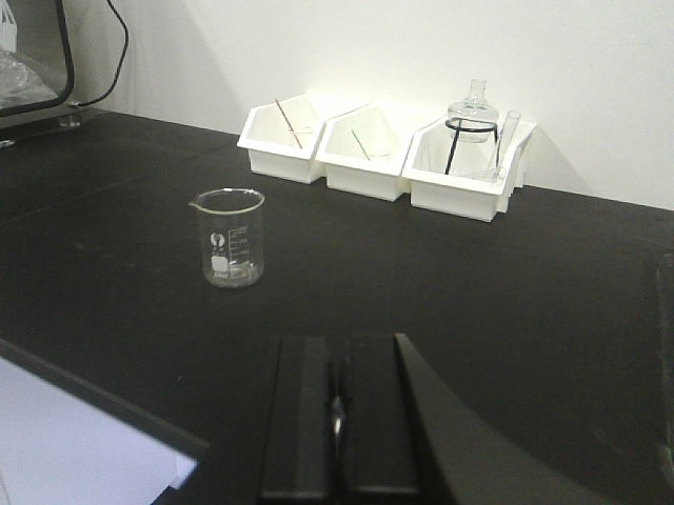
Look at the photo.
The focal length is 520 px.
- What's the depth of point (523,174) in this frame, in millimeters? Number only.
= 916
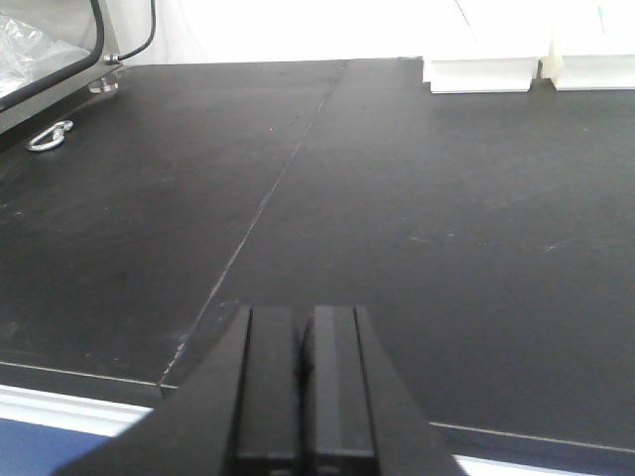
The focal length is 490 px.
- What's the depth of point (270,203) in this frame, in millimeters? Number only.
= 481
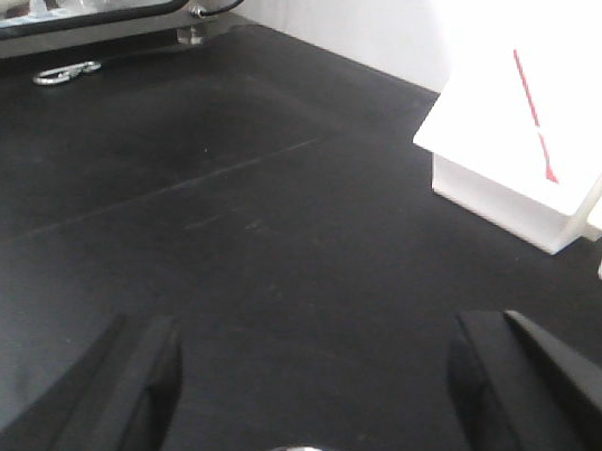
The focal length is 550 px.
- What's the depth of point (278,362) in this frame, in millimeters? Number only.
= 349
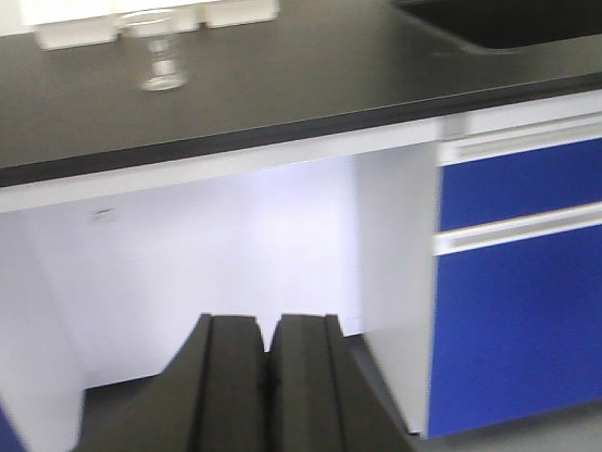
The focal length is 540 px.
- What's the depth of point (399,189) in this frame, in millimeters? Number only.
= 859
